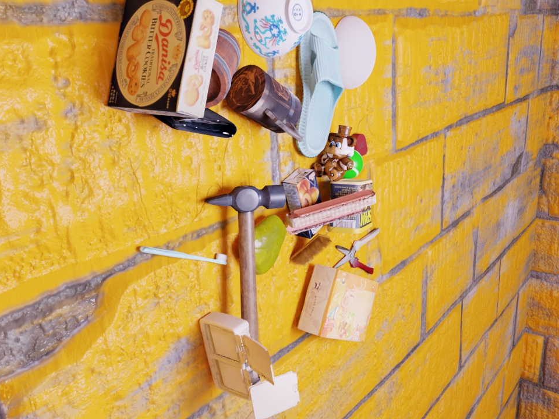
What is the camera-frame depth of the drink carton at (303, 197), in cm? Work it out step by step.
Edge pixels: (295, 169), (313, 235)
True size across the line of sight ≈ 13.6 cm
Size in pixels = √((313 − 295)² + (235 − 169)²) = 68 px
Focal length ≈ 530 px
Distance from the camera = focal length × true size / size in pixels = 530 × 13.6 / 68 = 106.0 cm
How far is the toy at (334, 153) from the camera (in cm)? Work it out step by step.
Edge pixels: (346, 125), (319, 177)
True size across the line of sight ≈ 11.7 cm
Size in pixels = √((346 − 319)² + (177 − 125)²) = 59 px
Distance from the camera = focal length × true size / size in pixels = 530 × 11.7 / 59 = 105.1 cm
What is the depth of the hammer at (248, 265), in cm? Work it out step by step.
Edge pixels: (214, 197), (258, 339)
True size across the line of sight ≈ 25.3 cm
Size in pixels = √((258 − 214)² + (339 − 197)²) = 149 px
Distance from the camera = focal length × true size / size in pixels = 530 × 25.3 / 149 = 90.0 cm
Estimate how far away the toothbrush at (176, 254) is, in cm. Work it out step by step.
Edge pixels: (139, 247), (227, 260)
True size across the line of sight ≈ 14.0 cm
Size in pixels = √((227 − 139)² + (260 − 247)²) = 89 px
Distance from the camera = focal length × true size / size in pixels = 530 × 14.0 / 89 = 83.4 cm
